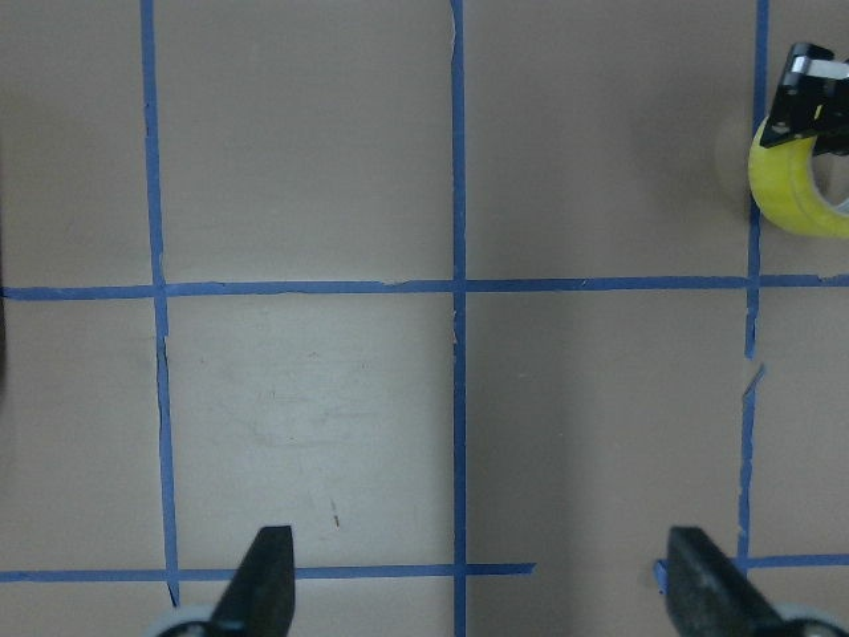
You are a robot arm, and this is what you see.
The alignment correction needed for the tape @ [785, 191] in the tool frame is 9 inches to the right and 5 inches up.
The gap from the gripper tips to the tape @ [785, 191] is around 15 inches.
